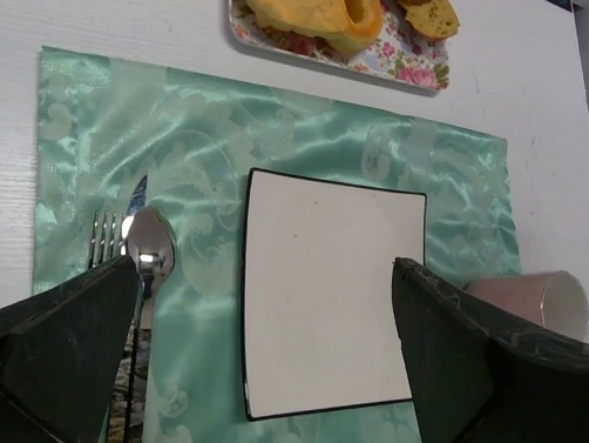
Straight-line distance, the spot at pixel 218,120 to the plate at 323,283?
A: 18.1 centimeters B: 1.9 centimeters C: 4.0 centimeters D: 8.5 centimeters
A
Is it the case that the spot at pixel 560,208 lies farther from the camera than the spot at pixel 168,71?
A: No B: Yes
B
Tell me how far it is between the spot at pixel 369,173 and the spot at pixel 242,289.
A: 9.6 centimeters B: 40.4 centimeters C: 19.7 centimeters
C
What is the Euclidean distance between the spot at pixel 560,208 and the spot at pixel 168,71?
A: 34.3 centimeters B: 99.2 centimeters C: 58.4 centimeters D: 20.2 centimeters
C
